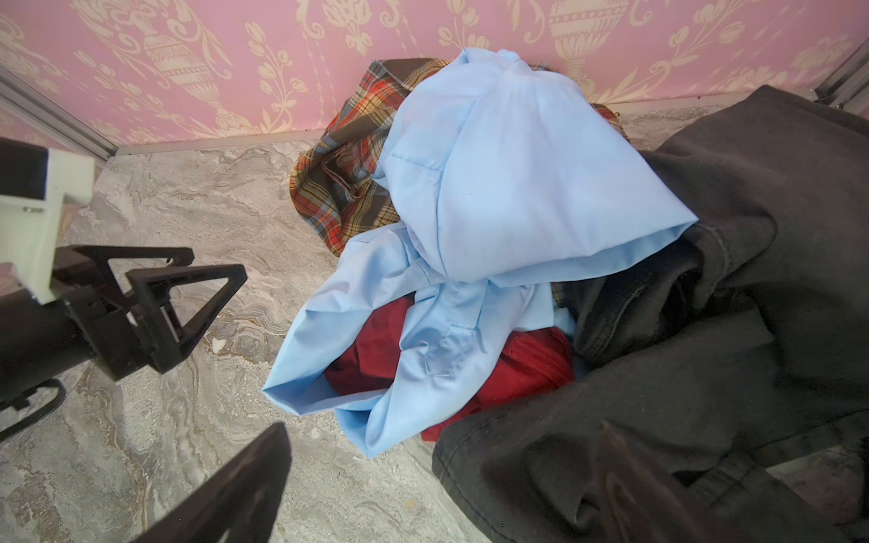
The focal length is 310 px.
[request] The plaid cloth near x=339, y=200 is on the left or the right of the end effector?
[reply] left
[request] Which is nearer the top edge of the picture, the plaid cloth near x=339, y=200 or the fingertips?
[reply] the plaid cloth near x=339, y=200
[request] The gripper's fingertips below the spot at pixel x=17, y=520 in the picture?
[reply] no
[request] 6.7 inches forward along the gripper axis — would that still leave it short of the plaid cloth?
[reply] yes
